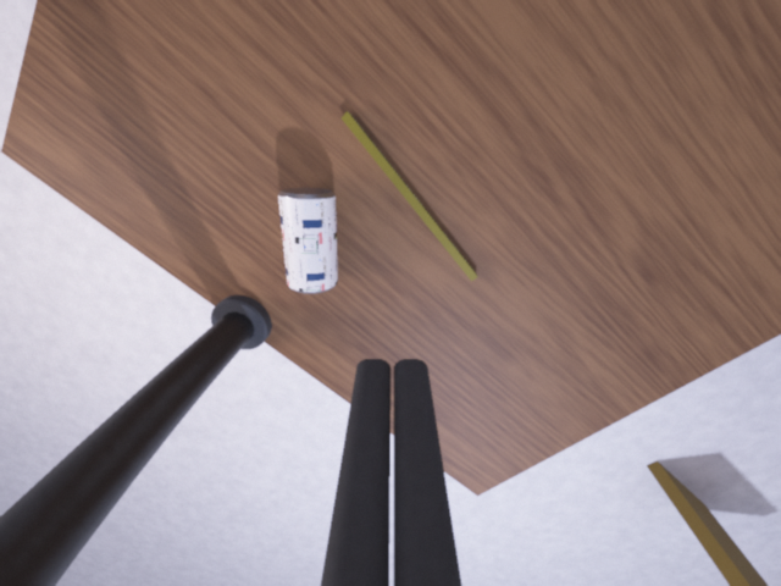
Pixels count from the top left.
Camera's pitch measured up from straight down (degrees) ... 26 degrees
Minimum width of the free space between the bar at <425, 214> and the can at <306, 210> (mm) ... 62 millimetres
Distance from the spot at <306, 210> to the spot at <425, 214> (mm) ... 143 millimetres
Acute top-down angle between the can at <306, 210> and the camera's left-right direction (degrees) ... 87 degrees
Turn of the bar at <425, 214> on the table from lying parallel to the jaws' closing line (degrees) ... 49 degrees
